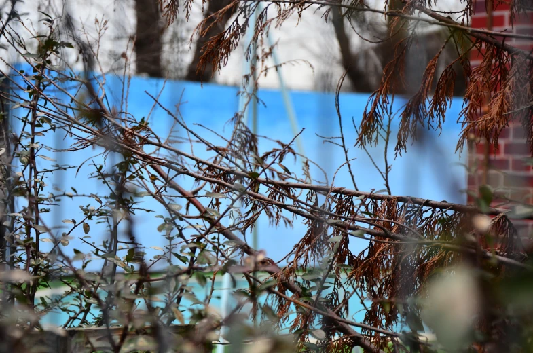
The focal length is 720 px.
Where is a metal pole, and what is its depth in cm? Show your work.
Position in the image: (241, 107)
Edge pixels: (219, 351), (257, 7)
Size in pixels = √((257 − 219)² + (351 − 7)²) = 346 px
Real size ≈ 216.8 cm
Distance = focal length × real size ÷ size in pixels = 720 × 216.8 ÷ 346 = 451.1 cm
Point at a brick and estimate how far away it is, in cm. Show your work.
Position in the image: (495, 21)
Edge pixels: (470, 24), (506, 20)
Size in pixels = √((506 − 470)² + (24 − 20)²) = 36 px
Real size ≈ 17.8 cm
Distance = focal length × real size ÷ size in pixels = 720 × 17.8 ÷ 36 = 356.0 cm
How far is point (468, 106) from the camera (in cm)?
281.7
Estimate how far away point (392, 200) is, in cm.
289.8
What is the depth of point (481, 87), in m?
2.787
